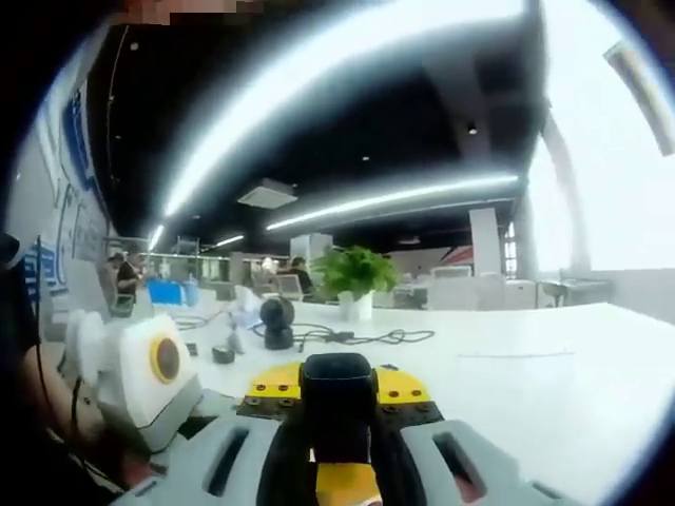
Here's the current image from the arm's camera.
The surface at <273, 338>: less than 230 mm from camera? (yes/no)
no
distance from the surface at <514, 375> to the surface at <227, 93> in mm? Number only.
2591
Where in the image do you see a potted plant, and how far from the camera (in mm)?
<354, 277>, 854 mm
